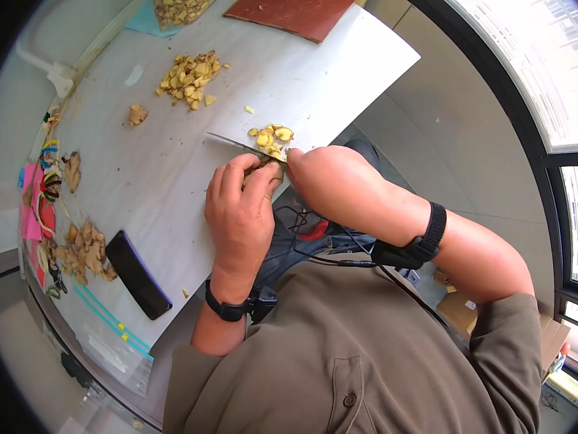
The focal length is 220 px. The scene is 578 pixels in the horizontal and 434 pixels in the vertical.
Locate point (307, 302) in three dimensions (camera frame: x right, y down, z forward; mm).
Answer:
(24, 117, 290)

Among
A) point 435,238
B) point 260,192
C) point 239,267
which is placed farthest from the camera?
point 239,267

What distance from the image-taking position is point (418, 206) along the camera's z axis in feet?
0.677

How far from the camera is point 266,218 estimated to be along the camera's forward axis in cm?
28.0

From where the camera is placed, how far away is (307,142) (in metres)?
0.311

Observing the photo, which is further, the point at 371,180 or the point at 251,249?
the point at 251,249

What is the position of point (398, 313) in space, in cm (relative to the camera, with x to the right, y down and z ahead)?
(13.1, 11.9, 22.9)

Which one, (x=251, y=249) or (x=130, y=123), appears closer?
(x=251, y=249)

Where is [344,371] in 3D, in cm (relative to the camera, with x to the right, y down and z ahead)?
(4.6, 13.8, 15.8)

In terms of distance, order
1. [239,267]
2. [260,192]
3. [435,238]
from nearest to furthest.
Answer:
1. [435,238]
2. [260,192]
3. [239,267]

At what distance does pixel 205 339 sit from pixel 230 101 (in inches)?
14.95

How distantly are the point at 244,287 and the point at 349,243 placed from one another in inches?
13.16

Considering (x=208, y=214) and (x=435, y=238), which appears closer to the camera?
(x=435, y=238)

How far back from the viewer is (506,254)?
6.32 inches

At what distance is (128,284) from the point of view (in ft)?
2.614

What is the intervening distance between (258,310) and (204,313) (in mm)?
88

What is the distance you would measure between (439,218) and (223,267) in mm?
268

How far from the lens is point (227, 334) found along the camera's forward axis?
0.309 m

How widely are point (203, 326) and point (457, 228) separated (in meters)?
0.383

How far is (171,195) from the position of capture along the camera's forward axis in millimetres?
311

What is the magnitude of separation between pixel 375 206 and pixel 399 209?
0.025 metres

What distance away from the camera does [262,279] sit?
0.519m

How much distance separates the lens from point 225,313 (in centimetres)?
29.5
